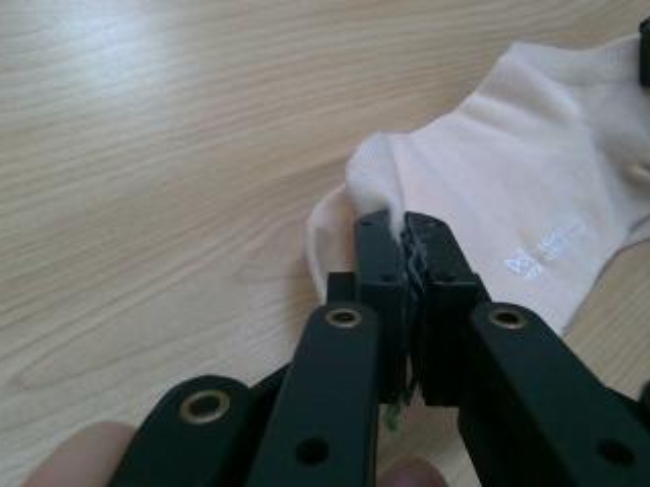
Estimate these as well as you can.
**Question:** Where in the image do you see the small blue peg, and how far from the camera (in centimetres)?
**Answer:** This image doesn't seem to have a small blue peg in it.

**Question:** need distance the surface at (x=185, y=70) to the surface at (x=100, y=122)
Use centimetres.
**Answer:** From the surface at (x=185, y=70) to the surface at (x=100, y=122) it is 4.2 cm.

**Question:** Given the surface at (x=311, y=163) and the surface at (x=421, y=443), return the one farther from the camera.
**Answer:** Comparing the surface at (x=421, y=443) and the surface at (x=311, y=163), the more distant object is the surface at (x=311, y=163).

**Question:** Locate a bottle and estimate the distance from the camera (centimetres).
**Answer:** The camera can't see the bottle from here.

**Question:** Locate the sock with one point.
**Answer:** (x=533, y=191)

